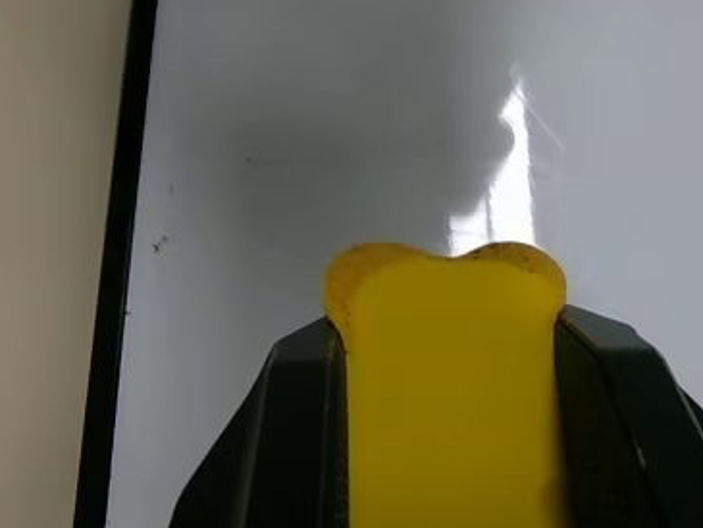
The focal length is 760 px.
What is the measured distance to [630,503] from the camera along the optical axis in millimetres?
66

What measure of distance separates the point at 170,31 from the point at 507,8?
61mm

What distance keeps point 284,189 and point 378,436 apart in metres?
0.06

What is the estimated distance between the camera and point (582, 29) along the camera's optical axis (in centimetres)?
13.6

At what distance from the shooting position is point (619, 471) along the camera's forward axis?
6.9cm

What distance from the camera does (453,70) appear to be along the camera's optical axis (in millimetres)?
135

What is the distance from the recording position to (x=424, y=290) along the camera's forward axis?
0.301 ft

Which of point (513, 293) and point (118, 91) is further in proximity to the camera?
point (118, 91)

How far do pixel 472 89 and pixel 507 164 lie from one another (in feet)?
0.05

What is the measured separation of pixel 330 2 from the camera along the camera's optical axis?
139 mm

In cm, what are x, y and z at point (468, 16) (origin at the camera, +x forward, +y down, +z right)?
(13.7, -4.5, 2.1)

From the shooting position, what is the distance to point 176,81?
0.14 m

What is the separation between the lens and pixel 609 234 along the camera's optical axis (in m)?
0.12

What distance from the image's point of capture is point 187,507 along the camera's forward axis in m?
0.07

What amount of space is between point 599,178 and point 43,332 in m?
0.10

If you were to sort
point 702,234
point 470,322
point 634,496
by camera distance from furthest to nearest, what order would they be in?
1. point 702,234
2. point 470,322
3. point 634,496

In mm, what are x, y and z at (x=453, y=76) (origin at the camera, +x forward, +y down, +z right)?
(135, -33, 18)

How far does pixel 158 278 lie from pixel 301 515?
7.2 centimetres

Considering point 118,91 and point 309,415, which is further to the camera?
point 118,91

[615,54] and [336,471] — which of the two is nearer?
[336,471]

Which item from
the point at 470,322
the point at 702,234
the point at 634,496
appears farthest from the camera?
the point at 702,234

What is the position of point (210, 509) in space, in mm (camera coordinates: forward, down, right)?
(65, 21, -12)

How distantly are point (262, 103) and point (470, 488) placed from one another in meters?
0.08
